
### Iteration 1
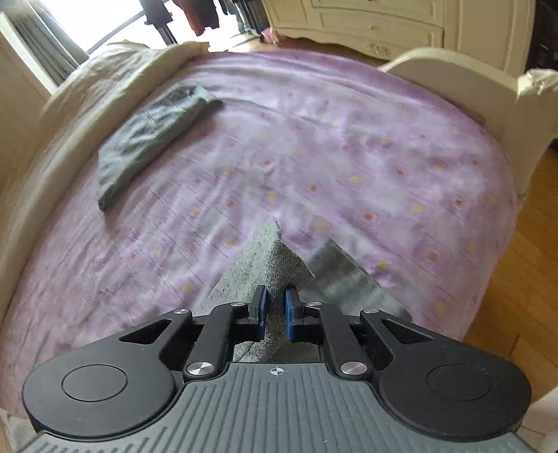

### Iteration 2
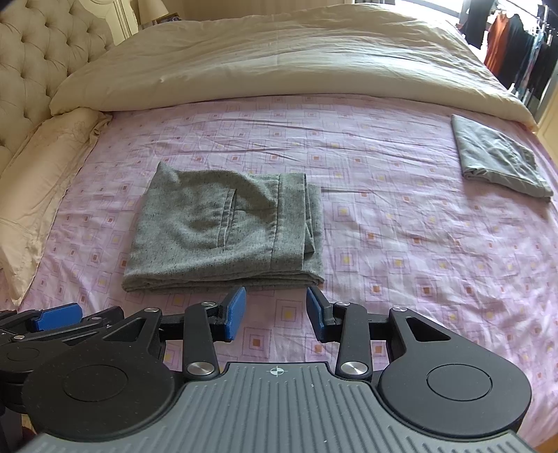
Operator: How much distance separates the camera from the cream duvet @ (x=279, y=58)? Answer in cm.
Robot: 65.9 cm.
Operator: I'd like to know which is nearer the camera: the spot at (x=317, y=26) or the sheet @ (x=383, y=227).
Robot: The sheet @ (x=383, y=227).
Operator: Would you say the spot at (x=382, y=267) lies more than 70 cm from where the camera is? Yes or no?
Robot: No.
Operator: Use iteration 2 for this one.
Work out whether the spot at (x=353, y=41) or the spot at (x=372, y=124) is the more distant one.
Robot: The spot at (x=353, y=41).
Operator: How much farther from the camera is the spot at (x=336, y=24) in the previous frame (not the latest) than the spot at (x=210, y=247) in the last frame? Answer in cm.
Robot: 89.6 cm.
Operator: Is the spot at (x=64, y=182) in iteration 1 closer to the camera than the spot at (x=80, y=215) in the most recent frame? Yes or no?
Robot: No.
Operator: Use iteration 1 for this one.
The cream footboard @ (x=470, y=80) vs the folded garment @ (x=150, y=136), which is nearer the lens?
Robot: The cream footboard.
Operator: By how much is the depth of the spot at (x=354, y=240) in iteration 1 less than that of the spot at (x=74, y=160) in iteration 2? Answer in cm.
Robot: 30.9 cm.
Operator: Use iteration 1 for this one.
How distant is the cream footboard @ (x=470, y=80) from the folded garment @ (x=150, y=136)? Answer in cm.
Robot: 60.1 cm.
